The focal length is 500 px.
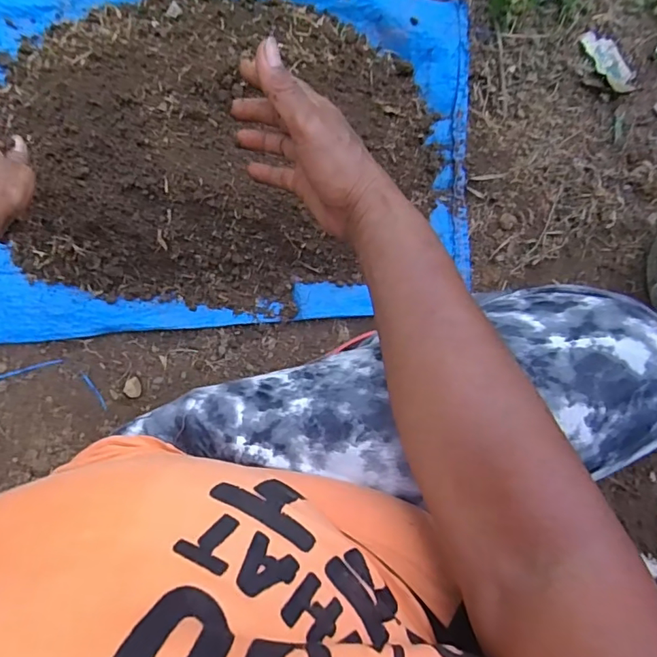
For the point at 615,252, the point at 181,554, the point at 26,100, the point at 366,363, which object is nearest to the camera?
the point at 181,554

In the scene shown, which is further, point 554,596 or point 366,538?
point 366,538

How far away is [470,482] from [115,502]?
164 mm

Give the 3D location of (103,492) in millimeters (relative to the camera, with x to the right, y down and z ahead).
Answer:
(-84, 61, 184)

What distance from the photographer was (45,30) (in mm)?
671

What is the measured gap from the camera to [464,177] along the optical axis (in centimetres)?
78.0

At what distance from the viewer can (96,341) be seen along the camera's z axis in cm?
69.4

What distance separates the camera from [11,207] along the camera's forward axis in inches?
17.63

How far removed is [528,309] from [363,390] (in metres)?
0.128

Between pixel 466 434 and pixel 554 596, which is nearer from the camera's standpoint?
pixel 554 596

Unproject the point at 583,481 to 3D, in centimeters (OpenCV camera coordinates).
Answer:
(12.0, 7.2, 23.4)

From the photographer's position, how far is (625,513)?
794 millimetres

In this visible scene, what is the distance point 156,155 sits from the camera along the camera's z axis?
62.0 cm

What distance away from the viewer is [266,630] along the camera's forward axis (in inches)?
6.23

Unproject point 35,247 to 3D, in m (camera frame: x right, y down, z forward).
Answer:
(-0.386, -0.107, 0.655)

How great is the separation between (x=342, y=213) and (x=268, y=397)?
0.473ft

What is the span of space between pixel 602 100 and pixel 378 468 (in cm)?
80.8

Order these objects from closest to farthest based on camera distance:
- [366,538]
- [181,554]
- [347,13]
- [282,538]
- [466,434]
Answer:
[181,554] < [282,538] < [466,434] < [366,538] < [347,13]

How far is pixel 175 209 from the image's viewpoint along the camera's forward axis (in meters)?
0.635

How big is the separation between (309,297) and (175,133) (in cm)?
27.9

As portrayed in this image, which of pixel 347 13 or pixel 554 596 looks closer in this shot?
pixel 554 596

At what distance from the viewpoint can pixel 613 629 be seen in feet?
0.630

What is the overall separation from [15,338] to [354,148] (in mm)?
574
